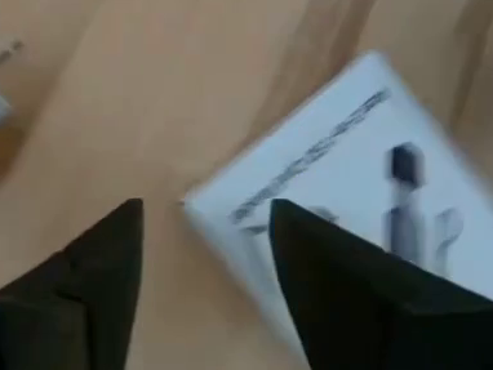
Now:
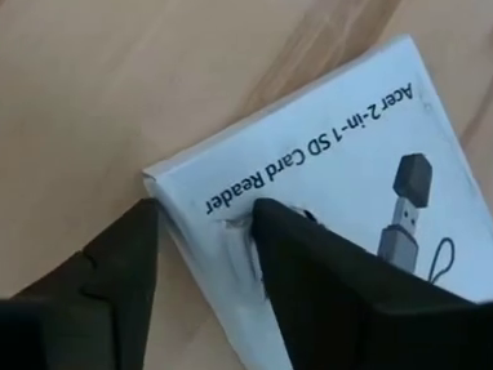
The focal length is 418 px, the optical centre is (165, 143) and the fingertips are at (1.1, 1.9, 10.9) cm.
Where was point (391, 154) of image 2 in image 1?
[380, 148]
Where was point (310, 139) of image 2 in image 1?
[308, 149]
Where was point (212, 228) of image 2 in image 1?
[239, 236]
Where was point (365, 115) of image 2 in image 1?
[351, 121]
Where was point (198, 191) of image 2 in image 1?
[223, 207]
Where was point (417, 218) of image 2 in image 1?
[417, 197]
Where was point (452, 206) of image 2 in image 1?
[449, 182]
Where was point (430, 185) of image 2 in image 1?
[424, 167]
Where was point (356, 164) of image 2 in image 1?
[351, 162]
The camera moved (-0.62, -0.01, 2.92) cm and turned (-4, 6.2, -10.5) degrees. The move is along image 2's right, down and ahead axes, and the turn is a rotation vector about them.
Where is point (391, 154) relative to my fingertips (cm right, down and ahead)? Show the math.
Same point in image 1: (380, 148)
Lens distortion: small
Corrected for the turn = (380, 148) rotated by (4, -6.2, 10.5) degrees = (324, 153)
Disparity in x = 324 - 391 = -67 px
Pixels from centre = 324 - 165 = 159 px
Depth = (focal length · move right - pixels from centre · move ahead) / disparity = (418 · (-0.62) - 159 · 2.92) / (-67) = (-259.16 - 464.28) / (-67) = -723.44 / (-67) = 10.8 cm
Right of the camera = (x - centre x) · depth / focal length = (391 - 165) · 10.8 / 418 = 5.8 cm
Down from the camera = (y - centre y) · depth / focal length = (154 - 143) · 10.8 / 418 = 0.3 cm
Offset = (right, down, depth) - fingertips = (5.8, 0.3, 10.8) - (1.1, 1.9, 10.9) = (4.7, -1.6, -0.1) cm
If I closed now, would that point be between the fingertips? maybe
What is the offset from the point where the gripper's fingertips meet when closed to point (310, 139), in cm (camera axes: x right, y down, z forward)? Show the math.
Same point in image 1: (308, 149)
Lens distortion: small
Corrected for the turn = (308, 149) rotated by (4, -6.2, 10.5) degrees = (259, 141)
Disparity in x = 259 - 310 = -51 px
Pixels from centre = 259 - 165 = 94 px
Depth = (focal length · move right - pixels from centre · move ahead) / disparity = (418 · (-0.62) - 94 · 2.92) / (-51) = (-259.16 - 274.48) / (-51) = -533.64 / (-51) = 10.5 cm
Right of the camera = (x - centre x) · depth / focal length = (310 - 165) · 10.5 / 418 = 3.6 cm
Down from the camera = (y - centre y) · depth / focal length = (139 - 143) · 10.5 / 418 = -0.1 cm
Offset = (right, down, depth) - fingertips = (3.6, -0.1, 10.5) - (1.1, 1.9, 10.9) = (2.5, -2.0, -0.4) cm
If I closed now, would that point be between the fingertips? no
